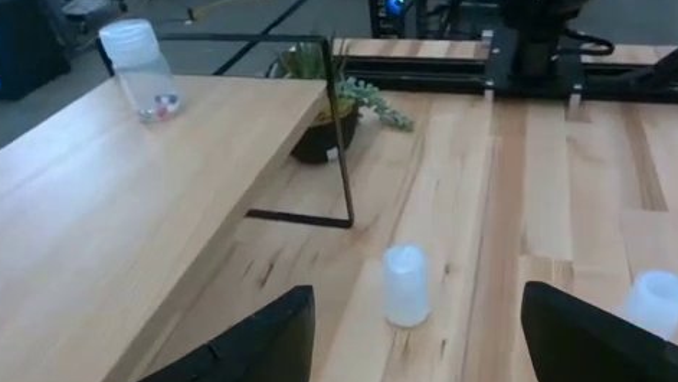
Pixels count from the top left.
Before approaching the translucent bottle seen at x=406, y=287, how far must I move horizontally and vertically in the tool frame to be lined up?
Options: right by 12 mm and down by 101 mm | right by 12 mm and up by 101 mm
right by 12 mm and down by 101 mm
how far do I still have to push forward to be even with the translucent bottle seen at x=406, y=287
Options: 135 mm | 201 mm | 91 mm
201 mm
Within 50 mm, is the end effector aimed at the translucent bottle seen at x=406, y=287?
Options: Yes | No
No
